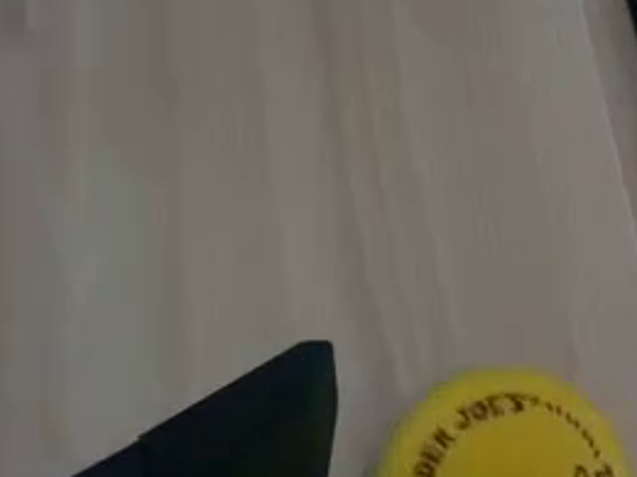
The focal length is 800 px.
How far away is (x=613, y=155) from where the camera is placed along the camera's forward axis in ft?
0.89

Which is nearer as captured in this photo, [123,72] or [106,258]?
[106,258]

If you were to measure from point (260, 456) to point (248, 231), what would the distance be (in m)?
0.19

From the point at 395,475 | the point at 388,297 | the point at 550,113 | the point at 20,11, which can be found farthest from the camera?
the point at 20,11

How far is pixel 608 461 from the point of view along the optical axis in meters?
0.22

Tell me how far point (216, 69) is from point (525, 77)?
0.356 feet

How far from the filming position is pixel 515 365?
24.7cm

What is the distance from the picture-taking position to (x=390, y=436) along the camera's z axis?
0.24 metres

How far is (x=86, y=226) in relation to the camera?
26.8 centimetres

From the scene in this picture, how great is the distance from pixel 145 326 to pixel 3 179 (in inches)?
8.51

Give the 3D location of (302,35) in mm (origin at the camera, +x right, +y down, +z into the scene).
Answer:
(-4, -72, 289)

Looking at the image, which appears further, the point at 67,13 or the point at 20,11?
the point at 20,11

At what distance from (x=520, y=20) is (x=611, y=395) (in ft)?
0.46

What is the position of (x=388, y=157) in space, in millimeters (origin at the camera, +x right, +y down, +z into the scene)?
(25, -27, 272)

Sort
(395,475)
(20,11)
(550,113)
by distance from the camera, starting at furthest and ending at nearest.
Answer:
1. (20,11)
2. (550,113)
3. (395,475)

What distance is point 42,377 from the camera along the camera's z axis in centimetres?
40.4

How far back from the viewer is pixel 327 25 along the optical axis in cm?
29.1

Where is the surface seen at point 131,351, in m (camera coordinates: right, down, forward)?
(-0.054, 0.034, 0.255)

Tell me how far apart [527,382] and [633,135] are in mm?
261

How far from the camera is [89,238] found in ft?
0.88

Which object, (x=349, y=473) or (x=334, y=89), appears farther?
(x=334, y=89)

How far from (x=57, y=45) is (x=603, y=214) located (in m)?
0.20

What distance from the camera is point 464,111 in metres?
0.28
